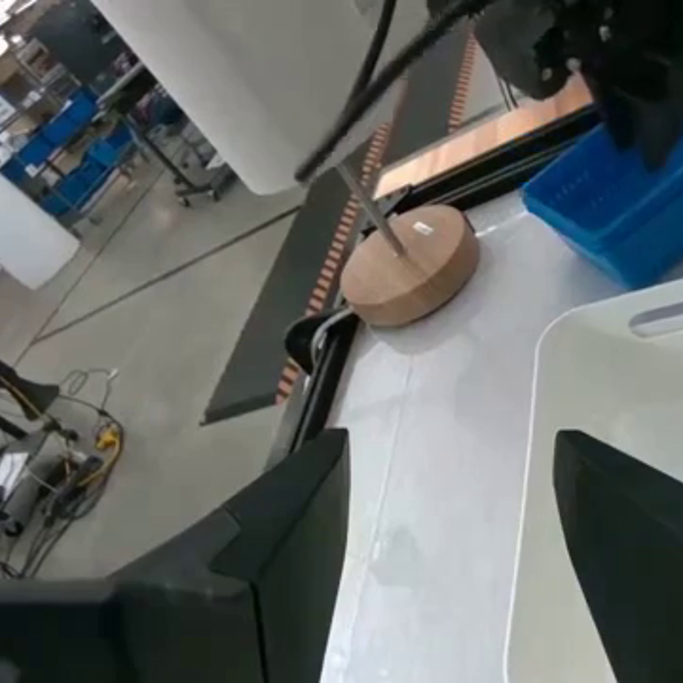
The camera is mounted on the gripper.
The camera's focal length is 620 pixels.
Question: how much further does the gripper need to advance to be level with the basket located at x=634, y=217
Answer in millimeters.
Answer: Around 303 mm

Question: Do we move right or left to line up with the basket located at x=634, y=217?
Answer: Right

